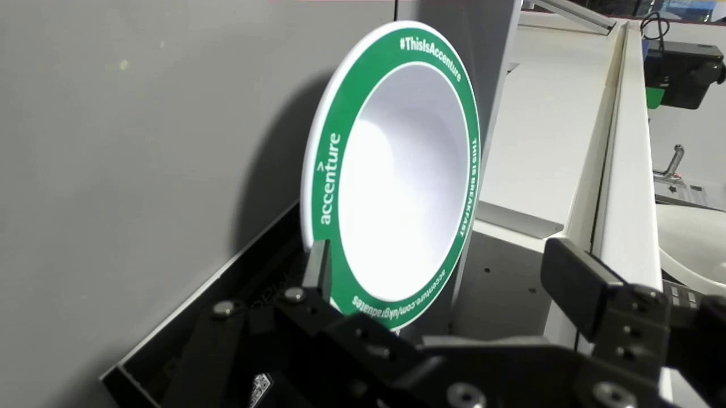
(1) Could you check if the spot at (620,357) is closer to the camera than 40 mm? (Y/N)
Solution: N
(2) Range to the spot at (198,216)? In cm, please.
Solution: Around 15.5 cm.
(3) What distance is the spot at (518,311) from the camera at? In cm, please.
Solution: 35.5 cm, roughly.
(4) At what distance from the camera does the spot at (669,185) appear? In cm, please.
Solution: Looks like 151.6 cm.
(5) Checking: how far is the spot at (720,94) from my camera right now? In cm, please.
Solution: The camera is 138.5 cm from the spot at (720,94).
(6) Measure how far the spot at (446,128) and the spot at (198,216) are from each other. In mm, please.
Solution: Roughly 156 mm in a straight line.
